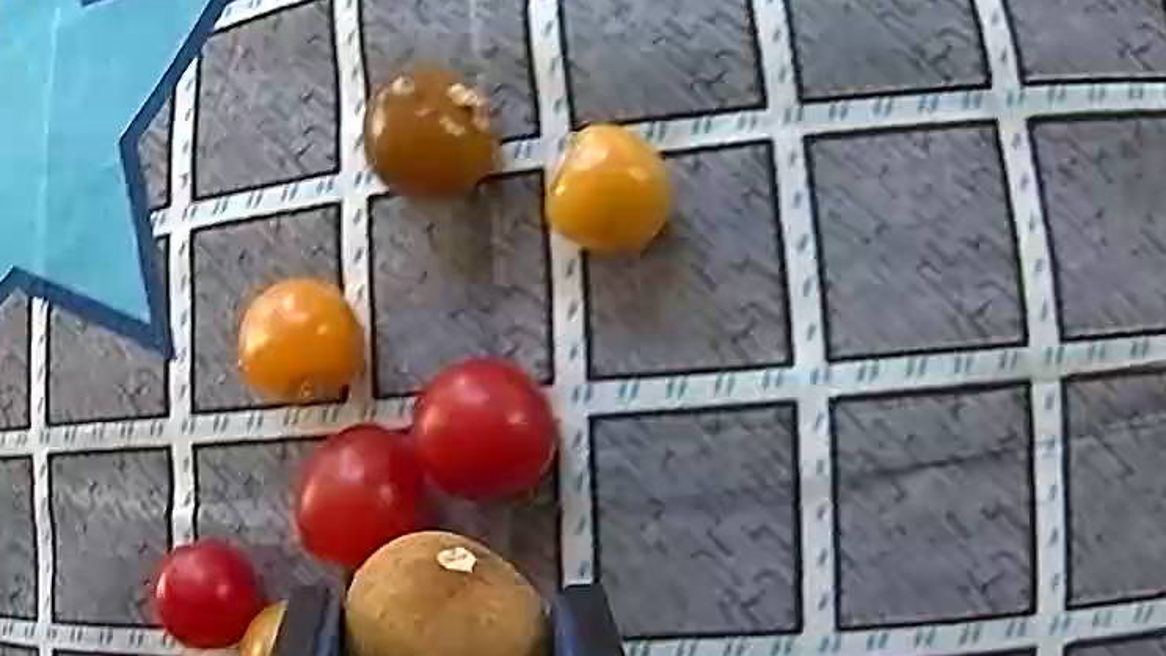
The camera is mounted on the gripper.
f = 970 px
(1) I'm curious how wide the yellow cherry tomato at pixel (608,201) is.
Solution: 0.019 meters
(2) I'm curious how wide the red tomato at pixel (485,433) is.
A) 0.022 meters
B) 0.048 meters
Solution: A)
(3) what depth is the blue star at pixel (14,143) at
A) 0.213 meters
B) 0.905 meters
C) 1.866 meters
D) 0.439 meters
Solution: A)
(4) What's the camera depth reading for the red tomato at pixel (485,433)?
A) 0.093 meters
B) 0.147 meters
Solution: B)
